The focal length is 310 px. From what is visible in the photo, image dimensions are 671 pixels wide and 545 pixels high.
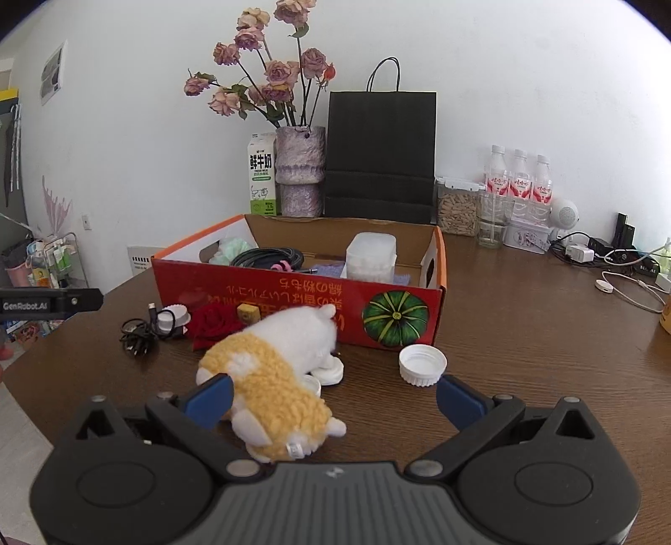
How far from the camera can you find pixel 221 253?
398mm

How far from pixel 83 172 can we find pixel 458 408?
178.7cm

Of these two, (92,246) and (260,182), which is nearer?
(260,182)

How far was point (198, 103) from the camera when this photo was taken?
801 millimetres

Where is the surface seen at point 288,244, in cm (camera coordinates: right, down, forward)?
(-8.1, -10.0, 52.2)

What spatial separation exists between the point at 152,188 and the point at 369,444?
1215 mm

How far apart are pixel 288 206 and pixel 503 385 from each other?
0.679 m

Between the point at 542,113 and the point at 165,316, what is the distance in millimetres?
899

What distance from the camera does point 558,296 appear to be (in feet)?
1.319

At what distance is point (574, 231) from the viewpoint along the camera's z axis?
636 mm

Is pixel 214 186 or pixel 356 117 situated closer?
pixel 356 117

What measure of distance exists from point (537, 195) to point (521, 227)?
12.8 cm

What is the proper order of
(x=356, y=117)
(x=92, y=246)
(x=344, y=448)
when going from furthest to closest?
(x=92, y=246)
(x=356, y=117)
(x=344, y=448)

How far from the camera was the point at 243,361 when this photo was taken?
0.194 meters

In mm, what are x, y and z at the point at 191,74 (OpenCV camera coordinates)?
(-489, -767, 756)

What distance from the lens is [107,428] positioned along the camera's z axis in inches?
2.55

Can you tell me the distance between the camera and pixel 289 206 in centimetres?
77.2

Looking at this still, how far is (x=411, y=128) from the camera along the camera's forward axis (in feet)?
1.946

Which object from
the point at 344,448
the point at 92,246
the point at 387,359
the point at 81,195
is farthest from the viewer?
the point at 92,246

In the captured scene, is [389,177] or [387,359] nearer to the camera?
[387,359]

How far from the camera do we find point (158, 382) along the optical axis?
0.807ft

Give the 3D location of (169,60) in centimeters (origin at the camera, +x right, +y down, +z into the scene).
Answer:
(-59.8, -86.9, 74.1)

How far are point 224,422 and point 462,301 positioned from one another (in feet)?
1.037
